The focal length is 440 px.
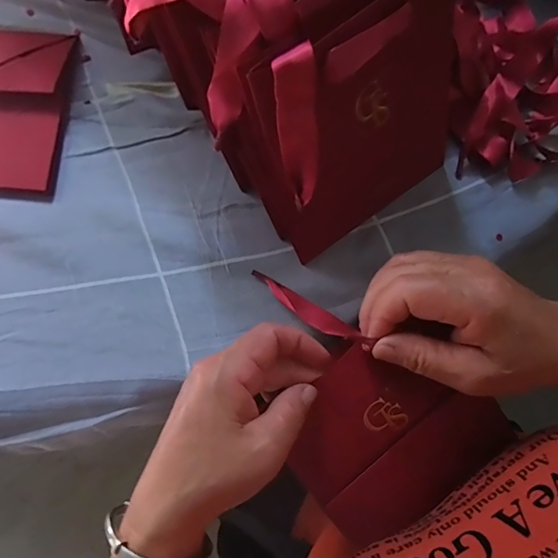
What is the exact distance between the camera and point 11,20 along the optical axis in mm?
399

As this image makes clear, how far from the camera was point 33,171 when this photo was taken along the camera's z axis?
0.343 m

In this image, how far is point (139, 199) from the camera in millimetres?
340

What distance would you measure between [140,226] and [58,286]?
0.234ft

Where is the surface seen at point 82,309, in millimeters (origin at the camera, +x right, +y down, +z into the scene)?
(-137, 24, 314)

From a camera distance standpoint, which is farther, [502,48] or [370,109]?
[502,48]

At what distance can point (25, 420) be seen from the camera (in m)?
0.287

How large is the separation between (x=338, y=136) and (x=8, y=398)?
26.7cm

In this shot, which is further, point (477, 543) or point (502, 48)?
point (502, 48)

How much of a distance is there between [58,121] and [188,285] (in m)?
0.164

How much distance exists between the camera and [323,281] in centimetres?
31.5

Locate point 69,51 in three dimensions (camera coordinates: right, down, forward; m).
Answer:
(-0.163, -0.175, 0.377)

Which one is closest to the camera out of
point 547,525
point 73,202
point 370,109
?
point 547,525

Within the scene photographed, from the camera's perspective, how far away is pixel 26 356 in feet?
0.985

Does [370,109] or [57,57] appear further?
[57,57]

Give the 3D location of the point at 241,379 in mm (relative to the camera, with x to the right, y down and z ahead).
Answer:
(-19, 53, 221)

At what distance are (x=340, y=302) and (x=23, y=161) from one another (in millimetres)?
256

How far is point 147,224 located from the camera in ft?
1.087

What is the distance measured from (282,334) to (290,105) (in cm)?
11.7

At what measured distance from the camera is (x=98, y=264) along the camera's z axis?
324 mm

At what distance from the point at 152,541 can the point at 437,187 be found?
1.013 ft

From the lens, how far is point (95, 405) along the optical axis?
28.8 centimetres

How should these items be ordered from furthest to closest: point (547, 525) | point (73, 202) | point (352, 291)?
point (73, 202)
point (352, 291)
point (547, 525)
